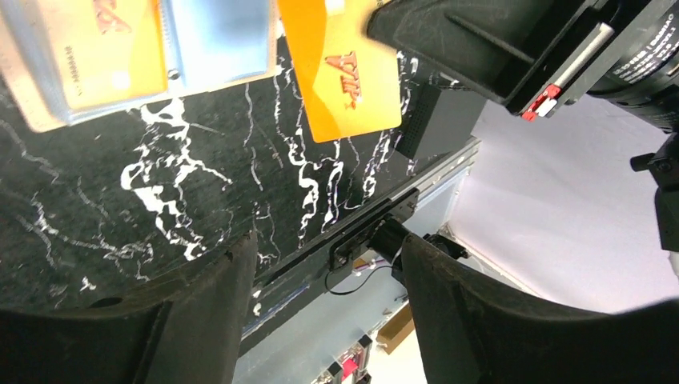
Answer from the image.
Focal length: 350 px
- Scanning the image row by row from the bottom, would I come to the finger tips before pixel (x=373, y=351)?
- No.
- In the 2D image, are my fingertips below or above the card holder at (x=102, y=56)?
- The fingertips appear below the card holder at (x=102, y=56) in the 2D image.
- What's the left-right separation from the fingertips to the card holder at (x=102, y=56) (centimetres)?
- From here, 11.7 centimetres left.
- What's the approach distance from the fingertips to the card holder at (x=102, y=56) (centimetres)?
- 8.7 centimetres ahead.
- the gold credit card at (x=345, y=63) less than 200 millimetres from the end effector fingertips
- yes
